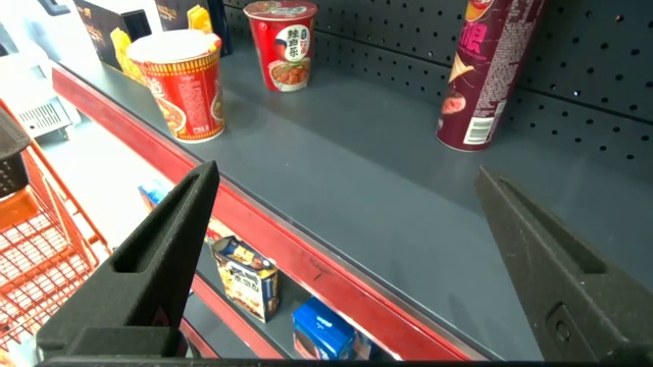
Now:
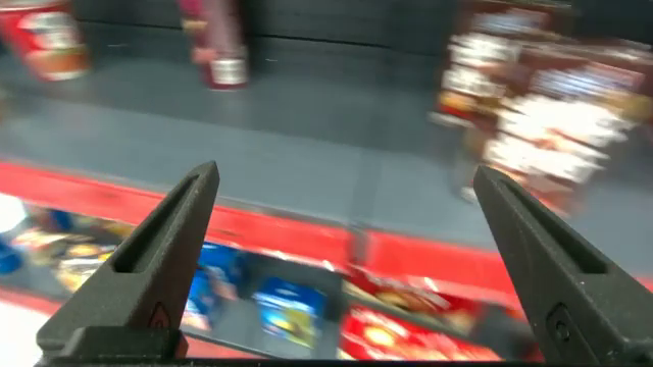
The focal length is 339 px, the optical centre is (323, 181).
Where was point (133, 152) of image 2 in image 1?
[354, 200]
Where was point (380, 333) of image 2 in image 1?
out of view
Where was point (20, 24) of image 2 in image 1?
[278, 35]
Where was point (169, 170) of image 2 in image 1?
[396, 242]
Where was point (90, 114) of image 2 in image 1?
[311, 137]
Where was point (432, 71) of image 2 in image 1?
out of view
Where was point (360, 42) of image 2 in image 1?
out of view
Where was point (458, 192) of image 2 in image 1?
out of view
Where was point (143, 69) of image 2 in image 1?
[362, 94]
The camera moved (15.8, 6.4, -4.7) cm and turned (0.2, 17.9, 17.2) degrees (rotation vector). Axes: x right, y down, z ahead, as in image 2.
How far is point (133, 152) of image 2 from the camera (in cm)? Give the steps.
Match in image 1: (354, 200)
Lens distortion: small
Without the rotation = (354, 200) rotated by (-0.2, -17.9, -17.2) degrees = (253, 207)
Shift in x = 253 - 133 = 120 px
Pixels from centre = 253 - 323 = -70 px
Depth = (focal length * move right - pixels from centre * move ahead) / shift = (339 * 15.8 - (-70) * (-4.7)) / 120 = (5356.2 - 329) / 120 = 5027.2 / 120 = 41.9 cm
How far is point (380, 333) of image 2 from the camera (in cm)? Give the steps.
Match in image 1: out of view, so can't triangulate
Depth by eye ≈ 54.0 cm
